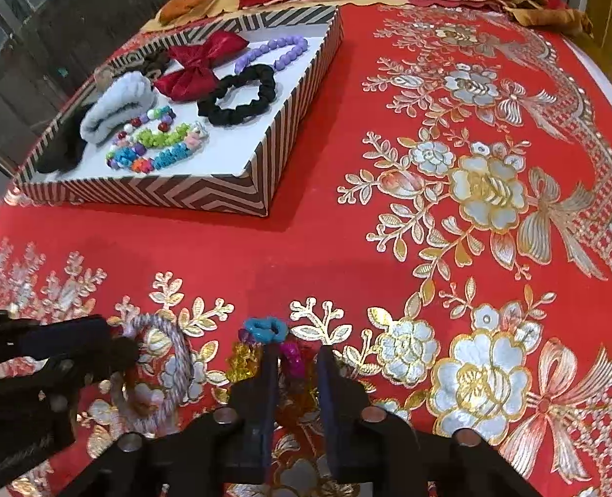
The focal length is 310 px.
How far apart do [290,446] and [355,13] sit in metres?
0.421

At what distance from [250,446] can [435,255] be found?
0.387 ft

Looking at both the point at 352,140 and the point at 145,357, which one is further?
the point at 352,140

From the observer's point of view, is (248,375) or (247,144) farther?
(247,144)

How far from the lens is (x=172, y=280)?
0.543 feet

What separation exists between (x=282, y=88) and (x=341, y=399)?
0.733 feet

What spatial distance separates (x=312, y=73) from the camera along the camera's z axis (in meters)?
0.180

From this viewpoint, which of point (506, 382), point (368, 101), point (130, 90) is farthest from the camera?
point (130, 90)

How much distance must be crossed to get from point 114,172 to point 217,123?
102mm

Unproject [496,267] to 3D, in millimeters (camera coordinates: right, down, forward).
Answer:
(94, 7, 133)

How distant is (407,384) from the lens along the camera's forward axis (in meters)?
0.117

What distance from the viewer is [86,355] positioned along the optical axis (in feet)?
0.375

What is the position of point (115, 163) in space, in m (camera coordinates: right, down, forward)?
(-0.160, -0.076, 0.222)

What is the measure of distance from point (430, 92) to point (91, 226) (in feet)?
0.923

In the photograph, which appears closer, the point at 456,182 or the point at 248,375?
the point at 248,375

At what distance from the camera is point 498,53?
0.717ft

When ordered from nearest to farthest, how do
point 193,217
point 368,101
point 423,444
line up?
point 423,444 → point 193,217 → point 368,101

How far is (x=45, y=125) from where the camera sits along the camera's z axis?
1.101 m

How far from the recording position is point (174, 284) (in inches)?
6.45

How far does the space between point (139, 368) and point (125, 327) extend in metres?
0.028

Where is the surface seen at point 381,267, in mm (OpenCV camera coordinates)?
(36, 9, 145)

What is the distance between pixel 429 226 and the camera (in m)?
0.150

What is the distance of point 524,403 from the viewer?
0.328 feet
